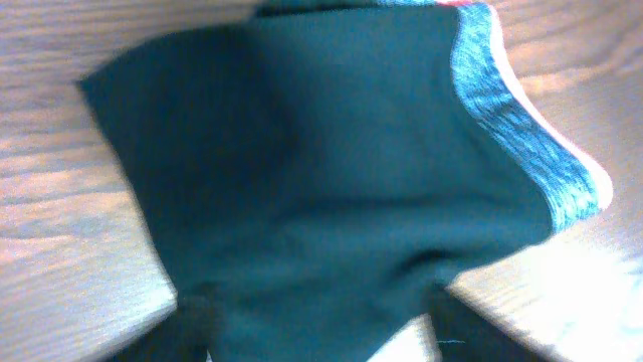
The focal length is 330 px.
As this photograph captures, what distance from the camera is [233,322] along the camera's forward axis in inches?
7.35

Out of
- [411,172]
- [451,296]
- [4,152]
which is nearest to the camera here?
[451,296]

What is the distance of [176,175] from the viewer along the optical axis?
181 millimetres

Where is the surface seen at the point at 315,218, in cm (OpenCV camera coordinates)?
(-0.5, 2.3, 20.1)

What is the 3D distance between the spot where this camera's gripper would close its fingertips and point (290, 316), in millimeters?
113

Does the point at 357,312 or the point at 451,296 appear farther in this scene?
the point at 357,312

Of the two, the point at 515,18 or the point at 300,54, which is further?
the point at 515,18

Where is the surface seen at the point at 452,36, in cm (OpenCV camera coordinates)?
(9.4, -10.6, 23.7)

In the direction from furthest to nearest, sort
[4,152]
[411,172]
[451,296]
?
[411,172] → [4,152] → [451,296]

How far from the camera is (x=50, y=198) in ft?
0.544

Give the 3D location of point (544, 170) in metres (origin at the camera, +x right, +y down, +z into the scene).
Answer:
(0.172, -0.009, 0.254)

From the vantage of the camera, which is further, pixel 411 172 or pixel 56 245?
pixel 411 172

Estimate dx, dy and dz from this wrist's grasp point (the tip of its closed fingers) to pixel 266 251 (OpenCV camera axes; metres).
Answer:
(-0.033, 0.007, 0.095)

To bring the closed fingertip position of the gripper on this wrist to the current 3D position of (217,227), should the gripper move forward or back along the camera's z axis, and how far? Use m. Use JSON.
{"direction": "forward", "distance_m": 0.090}

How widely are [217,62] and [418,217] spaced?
0.523 feet

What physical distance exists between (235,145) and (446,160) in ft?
0.476

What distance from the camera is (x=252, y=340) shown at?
0.189m

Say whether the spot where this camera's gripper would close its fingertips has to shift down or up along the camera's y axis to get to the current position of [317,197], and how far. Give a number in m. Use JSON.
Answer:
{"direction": "up", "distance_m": 0.024}

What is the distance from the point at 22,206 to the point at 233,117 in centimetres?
11.4

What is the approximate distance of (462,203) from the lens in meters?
0.234

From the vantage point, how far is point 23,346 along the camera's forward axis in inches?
6.34

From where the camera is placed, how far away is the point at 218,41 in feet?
0.622

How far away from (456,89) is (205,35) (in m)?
0.174

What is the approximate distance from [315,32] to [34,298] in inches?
8.33

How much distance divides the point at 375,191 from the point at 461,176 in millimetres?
69

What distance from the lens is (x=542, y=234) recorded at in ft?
0.830

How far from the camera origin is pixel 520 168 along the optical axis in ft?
0.812
